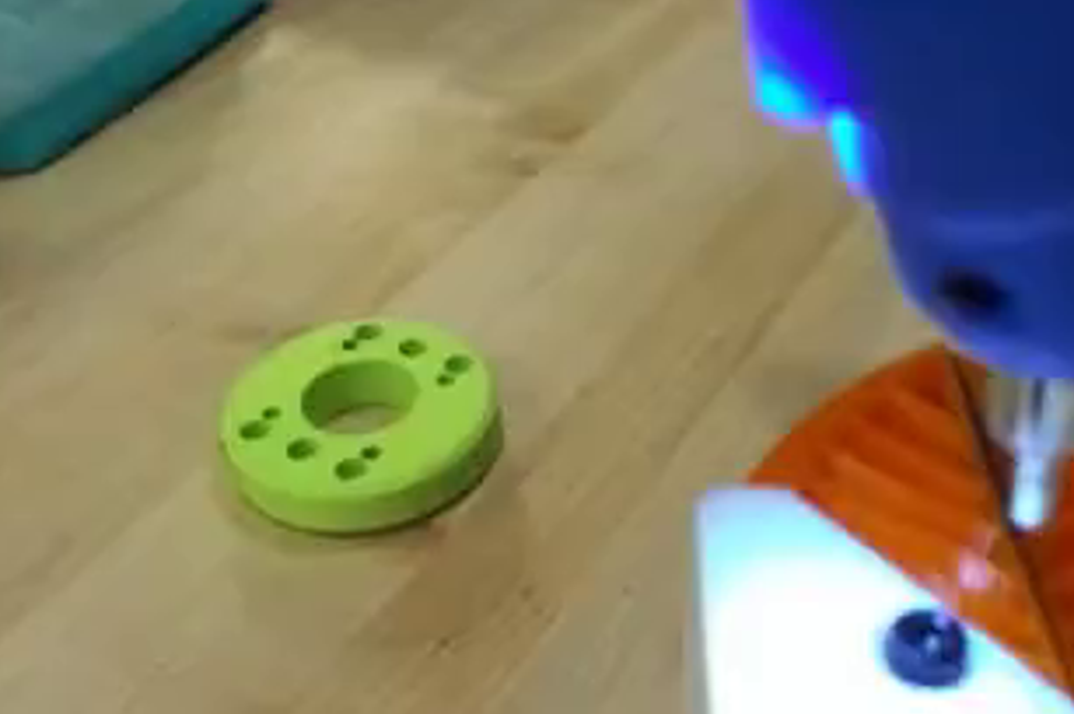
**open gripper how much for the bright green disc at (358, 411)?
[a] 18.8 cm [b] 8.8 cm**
b

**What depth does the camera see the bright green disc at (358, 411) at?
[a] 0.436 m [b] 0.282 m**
a

